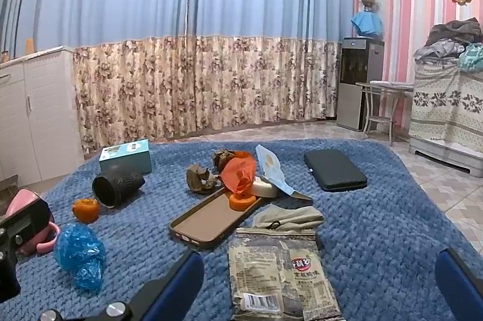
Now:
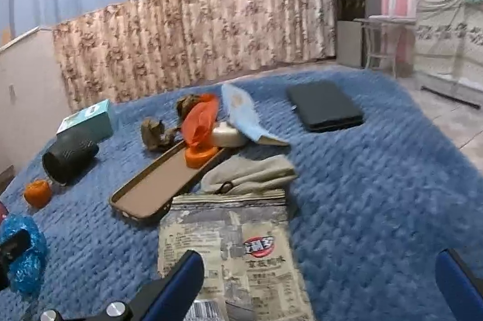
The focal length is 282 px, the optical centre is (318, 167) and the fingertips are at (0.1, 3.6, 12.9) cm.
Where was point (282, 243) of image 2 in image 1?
[316, 263]
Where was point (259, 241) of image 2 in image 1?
[301, 261]
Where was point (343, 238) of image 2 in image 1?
[354, 264]
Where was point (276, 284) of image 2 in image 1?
[313, 288]
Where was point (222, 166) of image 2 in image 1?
[264, 210]
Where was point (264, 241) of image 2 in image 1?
[304, 261]
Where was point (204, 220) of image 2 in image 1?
[263, 245]
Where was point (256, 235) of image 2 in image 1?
[299, 257]
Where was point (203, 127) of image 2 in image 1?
[247, 179]
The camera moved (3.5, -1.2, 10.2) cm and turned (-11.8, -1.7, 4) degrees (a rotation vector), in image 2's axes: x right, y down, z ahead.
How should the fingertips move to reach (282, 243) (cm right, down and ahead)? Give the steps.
Match in image 1: (316, 263)
Lens distortion: small
Without the rotation = (316, 263) rotated by (11.8, 1.7, -4) degrees = (329, 201)
Parallax in x = 329 - 282 = 47 px
Pixels from centre = 329 - 318 = 11 px
Depth = (focal length * move right - pixels from centre * move ahead) / parallax = (282 * 3.5 - 11 * 10.2) / 47 = (987 - 112.2) / 47 = 874.8 / 47 = 18.6 cm
Right of the camera ≈ -2.5 cm
Down from the camera ≈ 5.1 cm
Offset = (right, down, depth) - fingertips = (-2.5, 5.1, 18.6) - (0.1, 3.6, 12.9) = (-2.6, 1.5, 5.7) cm
Between the fingers? no
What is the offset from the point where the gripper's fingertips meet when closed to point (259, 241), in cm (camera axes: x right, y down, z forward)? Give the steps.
Match in image 1: (301, 261)
Lens distortion: small
Without the rotation = (301, 261) rotated by (11.8, 1.7, -4) degrees = (314, 200)
Parallax in x = 314 - 259 = 55 px
Pixels from centre = 314 - 318 = -4 px
Depth = (focal length * move right - pixels from centre * move ahead) / parallax = (282 * 3.5 - (-4) * 10.2) / 55 = (987 - (-40.8)) / 55 = 1027.8 / 55 = 18.7 cm
Right of the camera ≈ -4.1 cm
Down from the camera ≈ 5.1 cm
Offset = (right, down, depth) - fingertips = (-4.1, 5.1, 18.7) - (0.1, 3.6, 12.9) = (-4.2, 1.5, 5.8) cm
Between the fingers? no
